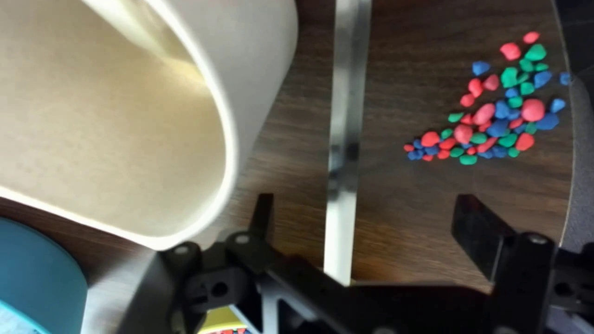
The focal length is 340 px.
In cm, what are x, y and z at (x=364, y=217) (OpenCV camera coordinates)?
(4.0, 3.1, 21.1)

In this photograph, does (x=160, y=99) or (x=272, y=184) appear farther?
(x=272, y=184)

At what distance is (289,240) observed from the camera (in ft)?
0.764

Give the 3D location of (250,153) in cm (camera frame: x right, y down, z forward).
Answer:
(-2.8, -0.8, 19.5)

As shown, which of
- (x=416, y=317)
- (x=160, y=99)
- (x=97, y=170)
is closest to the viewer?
(x=416, y=317)

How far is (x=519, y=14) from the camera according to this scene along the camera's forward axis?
5.36 inches

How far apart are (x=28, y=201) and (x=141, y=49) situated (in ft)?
0.261

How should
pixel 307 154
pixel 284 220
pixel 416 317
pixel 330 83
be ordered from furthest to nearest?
pixel 284 220
pixel 307 154
pixel 330 83
pixel 416 317

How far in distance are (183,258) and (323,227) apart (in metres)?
0.129

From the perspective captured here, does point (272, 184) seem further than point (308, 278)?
Yes

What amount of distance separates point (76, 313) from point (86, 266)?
0.037 m

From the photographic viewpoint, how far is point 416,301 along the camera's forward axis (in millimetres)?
90

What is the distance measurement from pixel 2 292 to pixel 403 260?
261 millimetres

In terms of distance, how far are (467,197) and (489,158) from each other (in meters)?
0.038

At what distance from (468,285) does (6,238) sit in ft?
1.077

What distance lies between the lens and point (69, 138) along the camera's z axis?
106mm

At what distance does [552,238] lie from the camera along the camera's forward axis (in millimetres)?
202

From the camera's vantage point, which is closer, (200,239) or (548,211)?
(548,211)

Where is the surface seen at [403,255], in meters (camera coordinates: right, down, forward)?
(0.069, 0.058, 0.226)

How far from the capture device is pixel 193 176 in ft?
0.362

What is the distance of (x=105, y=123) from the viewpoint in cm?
11.7

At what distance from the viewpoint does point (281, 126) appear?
18.1 cm

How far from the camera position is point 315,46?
0.154 meters
